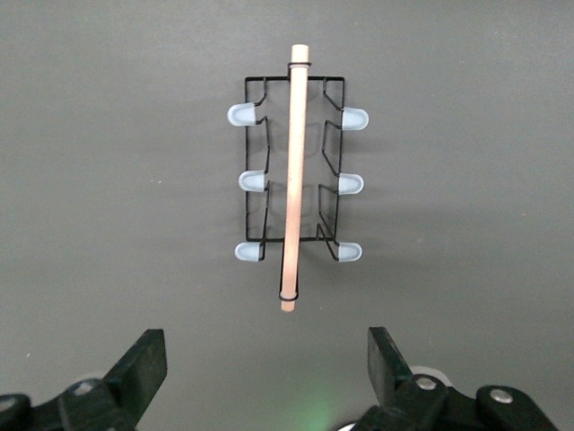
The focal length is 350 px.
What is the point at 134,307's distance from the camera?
0.546m

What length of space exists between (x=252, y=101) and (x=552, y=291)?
1.796 ft

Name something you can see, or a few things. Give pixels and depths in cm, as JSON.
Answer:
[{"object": "holder", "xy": [294, 175], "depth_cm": 32.0}]

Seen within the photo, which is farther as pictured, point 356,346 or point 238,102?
point 356,346

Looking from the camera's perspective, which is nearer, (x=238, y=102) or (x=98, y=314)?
(x=238, y=102)

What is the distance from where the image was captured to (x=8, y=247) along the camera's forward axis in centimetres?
51.4

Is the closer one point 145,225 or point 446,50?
point 446,50

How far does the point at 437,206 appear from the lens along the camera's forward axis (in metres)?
0.506

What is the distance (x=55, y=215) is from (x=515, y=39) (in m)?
0.674

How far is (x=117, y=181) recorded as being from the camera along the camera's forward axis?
490 mm

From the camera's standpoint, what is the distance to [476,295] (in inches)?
21.59

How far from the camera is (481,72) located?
1.491ft

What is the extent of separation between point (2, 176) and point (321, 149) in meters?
0.449

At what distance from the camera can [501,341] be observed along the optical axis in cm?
57.3

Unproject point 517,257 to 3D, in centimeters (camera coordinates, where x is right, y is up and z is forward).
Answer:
(35.2, -5.8, 53.1)

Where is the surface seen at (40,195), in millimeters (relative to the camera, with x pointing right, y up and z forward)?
(-356, 34, 493)

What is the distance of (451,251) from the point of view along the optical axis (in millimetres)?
527

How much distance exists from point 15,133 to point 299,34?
40.3 centimetres
